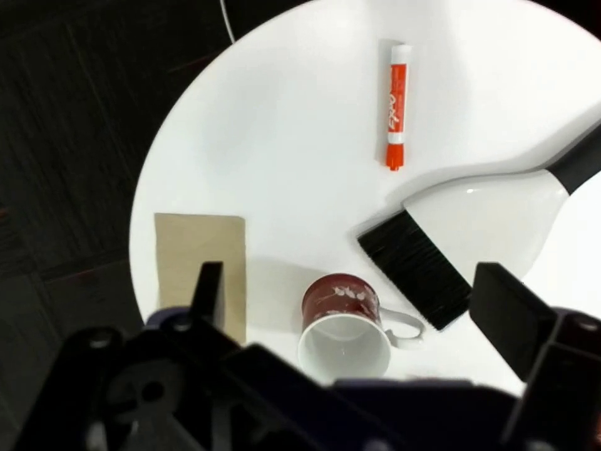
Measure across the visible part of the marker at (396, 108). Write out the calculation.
Actual size ≈ 12.0 cm
Endpoints: (394, 170), (400, 45)
Apparent size = √((400 - 394)² + (170 - 45)²) = 125 px
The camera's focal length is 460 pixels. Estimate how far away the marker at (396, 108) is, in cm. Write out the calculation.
Distance from the camera = focal length · actual size / apparent size = 460 · 12.0 / 125 = 44.2 cm
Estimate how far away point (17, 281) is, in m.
1.474
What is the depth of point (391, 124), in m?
0.460
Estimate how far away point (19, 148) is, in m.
1.295
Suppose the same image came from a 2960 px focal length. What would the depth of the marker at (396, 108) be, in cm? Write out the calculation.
Distance from the camera = focal length · actual size / apparent size = 2960 · 12.0 / 125 = 284.2 cm
